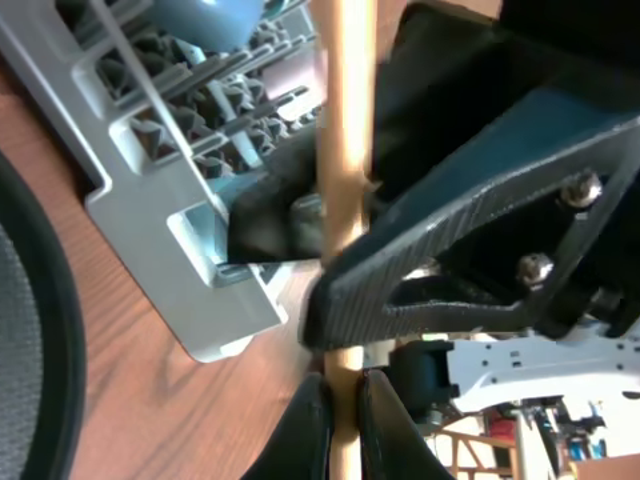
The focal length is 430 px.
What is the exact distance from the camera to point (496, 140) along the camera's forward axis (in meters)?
0.078

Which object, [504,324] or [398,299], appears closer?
[398,299]

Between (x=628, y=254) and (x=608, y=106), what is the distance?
0.045 m

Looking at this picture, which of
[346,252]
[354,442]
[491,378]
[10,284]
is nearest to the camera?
[346,252]

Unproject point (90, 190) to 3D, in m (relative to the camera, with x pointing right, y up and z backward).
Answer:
(-0.172, 0.037, -0.334)

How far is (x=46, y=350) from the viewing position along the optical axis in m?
0.272

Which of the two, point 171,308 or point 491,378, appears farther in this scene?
point 491,378

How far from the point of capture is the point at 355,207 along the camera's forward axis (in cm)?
7.4

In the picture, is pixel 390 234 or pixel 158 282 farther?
pixel 158 282

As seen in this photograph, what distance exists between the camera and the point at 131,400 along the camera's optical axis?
0.317 metres

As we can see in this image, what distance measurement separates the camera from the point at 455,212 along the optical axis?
0.072 m

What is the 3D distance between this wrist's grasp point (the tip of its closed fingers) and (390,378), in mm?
386

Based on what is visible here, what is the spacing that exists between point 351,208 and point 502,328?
58 millimetres

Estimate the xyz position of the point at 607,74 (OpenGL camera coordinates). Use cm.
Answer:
(6.0, 3.4, -8.6)

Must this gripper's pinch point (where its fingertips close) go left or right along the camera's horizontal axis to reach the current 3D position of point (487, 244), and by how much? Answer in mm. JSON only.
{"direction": "right", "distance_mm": 36}

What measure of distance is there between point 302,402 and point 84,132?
0.286m

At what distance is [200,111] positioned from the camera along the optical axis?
0.453 meters

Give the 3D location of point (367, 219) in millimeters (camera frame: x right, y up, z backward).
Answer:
(9, 4, -77)

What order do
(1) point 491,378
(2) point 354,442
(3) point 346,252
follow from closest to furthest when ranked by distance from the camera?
1. (3) point 346,252
2. (2) point 354,442
3. (1) point 491,378

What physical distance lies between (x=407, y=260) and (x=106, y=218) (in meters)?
0.305

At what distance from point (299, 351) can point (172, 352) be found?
18.7 centimetres

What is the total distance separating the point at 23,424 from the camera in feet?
0.824

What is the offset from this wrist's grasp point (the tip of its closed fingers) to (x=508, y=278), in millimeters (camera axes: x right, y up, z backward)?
(41, 25, -8)

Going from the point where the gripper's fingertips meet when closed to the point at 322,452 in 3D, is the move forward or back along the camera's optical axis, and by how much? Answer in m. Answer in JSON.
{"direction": "back", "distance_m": 0.027}

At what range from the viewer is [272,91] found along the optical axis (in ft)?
1.818

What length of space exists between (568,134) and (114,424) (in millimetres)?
325

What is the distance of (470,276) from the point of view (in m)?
0.107
